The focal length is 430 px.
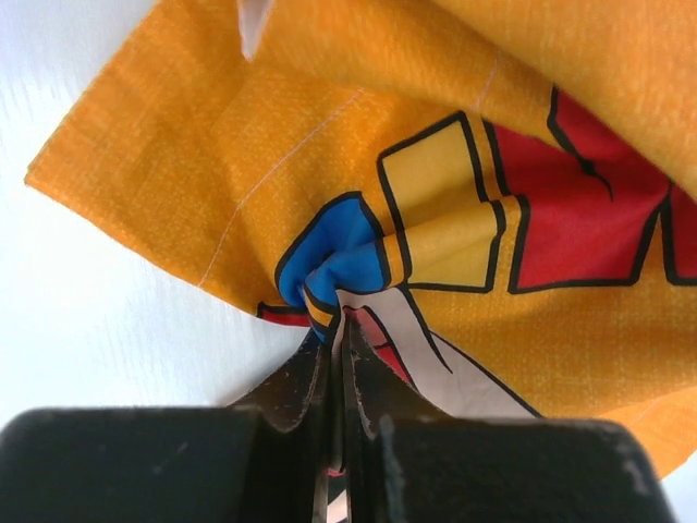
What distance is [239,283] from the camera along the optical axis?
0.14 metres

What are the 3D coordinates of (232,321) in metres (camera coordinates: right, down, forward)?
(-0.039, 0.019, 0.145)

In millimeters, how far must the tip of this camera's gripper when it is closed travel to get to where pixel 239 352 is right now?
37

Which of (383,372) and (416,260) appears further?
(416,260)

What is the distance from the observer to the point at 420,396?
8.2 cm

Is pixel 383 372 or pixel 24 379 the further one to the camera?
pixel 24 379

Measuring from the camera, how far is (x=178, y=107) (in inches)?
4.37

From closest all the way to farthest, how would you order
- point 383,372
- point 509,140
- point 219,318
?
point 383,372
point 509,140
point 219,318

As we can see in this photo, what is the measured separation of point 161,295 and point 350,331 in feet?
0.21

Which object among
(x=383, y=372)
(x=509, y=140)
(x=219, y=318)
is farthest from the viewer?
(x=219, y=318)

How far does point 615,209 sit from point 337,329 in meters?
0.09

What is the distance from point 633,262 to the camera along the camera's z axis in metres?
0.13

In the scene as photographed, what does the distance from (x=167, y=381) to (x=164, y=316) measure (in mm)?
29

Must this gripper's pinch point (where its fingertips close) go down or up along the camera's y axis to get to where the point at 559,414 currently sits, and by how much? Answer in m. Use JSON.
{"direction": "down", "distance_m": 0.029}

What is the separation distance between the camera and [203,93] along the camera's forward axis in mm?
112

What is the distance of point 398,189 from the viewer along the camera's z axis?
12.7cm

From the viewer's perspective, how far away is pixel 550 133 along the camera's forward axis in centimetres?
11.9

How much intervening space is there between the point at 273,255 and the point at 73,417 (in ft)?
0.33

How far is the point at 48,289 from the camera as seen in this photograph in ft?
0.44

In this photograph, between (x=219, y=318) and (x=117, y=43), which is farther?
(x=219, y=318)

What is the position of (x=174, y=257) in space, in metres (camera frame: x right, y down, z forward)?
(-0.051, -0.002, 0.125)

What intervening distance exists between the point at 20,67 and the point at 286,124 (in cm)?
6.7

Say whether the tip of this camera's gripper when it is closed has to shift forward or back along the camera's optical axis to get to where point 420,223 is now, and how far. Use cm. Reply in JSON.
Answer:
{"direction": "back", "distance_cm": 2.1}

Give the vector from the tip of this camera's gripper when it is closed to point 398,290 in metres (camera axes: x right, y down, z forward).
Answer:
(0.020, -0.012, -0.012)

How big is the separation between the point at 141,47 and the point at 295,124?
0.136 ft

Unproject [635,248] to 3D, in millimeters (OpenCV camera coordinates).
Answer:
(89, -5, 131)

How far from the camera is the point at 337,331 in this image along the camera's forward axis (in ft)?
0.40
